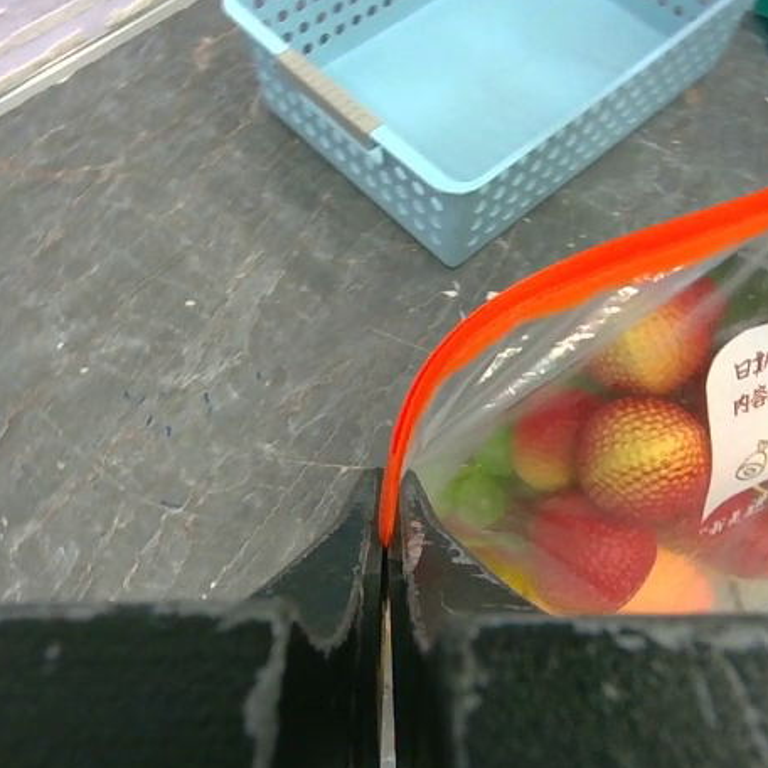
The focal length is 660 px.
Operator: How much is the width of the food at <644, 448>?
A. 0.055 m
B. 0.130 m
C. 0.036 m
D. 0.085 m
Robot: C
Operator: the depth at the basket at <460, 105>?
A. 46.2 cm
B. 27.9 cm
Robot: A
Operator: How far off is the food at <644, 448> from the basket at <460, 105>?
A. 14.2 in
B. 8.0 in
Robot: A
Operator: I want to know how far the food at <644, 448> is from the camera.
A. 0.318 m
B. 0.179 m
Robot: B
